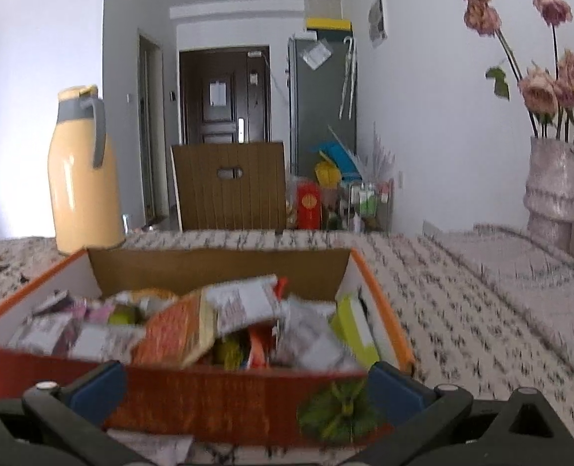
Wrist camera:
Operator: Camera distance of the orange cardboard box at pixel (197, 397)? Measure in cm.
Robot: About 19.6cm from the camera.
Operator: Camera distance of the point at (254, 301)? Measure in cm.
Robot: About 26.8cm from the camera.
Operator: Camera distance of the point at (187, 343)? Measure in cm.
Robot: About 26.2cm from the camera.
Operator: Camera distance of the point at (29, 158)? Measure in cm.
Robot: About 250.3cm from the camera.
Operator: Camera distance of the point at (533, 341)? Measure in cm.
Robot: About 33.5cm from the camera.
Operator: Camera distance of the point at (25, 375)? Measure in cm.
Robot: About 19.6cm from the camera.
